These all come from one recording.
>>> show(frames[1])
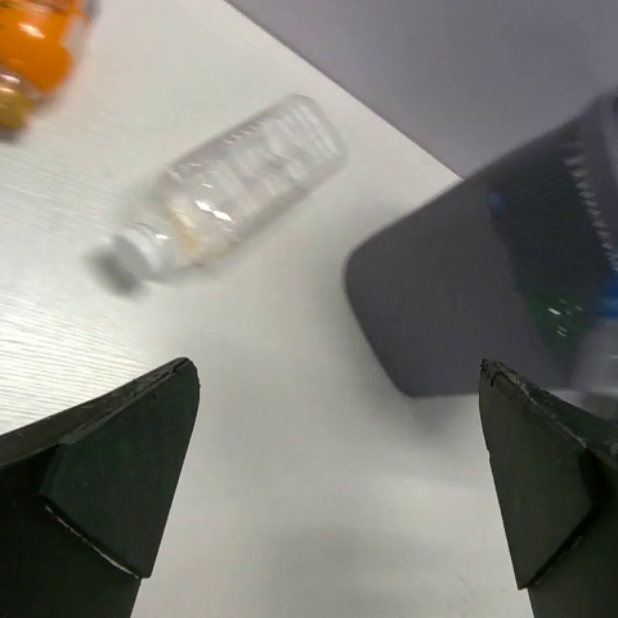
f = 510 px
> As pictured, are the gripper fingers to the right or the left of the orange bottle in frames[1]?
right
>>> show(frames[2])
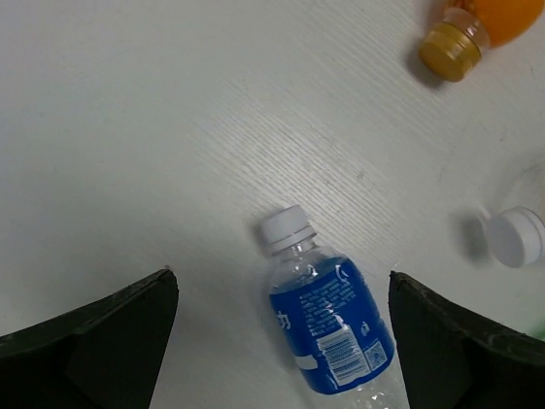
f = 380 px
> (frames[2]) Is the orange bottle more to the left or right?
right
